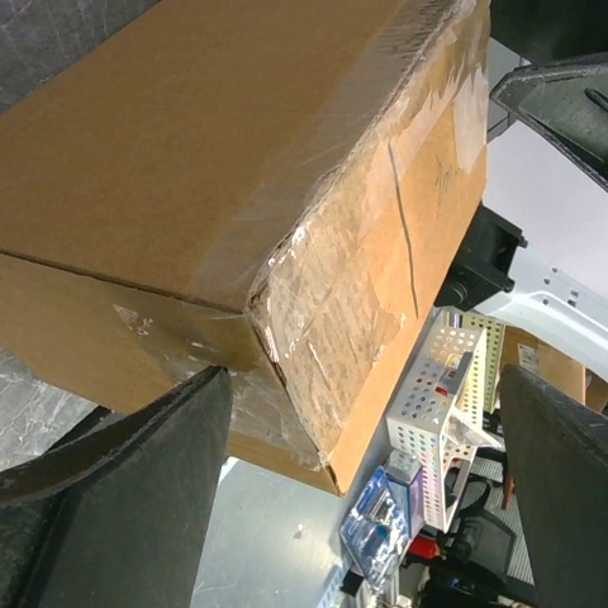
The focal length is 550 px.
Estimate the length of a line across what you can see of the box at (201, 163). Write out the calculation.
True span ≈ 18.6 cm
Edge pixels: (34, 92), (446, 268)
Span in the image = √((446 − 34)² + (268 − 92)²) = 448 px
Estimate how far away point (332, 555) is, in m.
0.68
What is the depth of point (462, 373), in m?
0.76
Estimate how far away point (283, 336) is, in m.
0.14
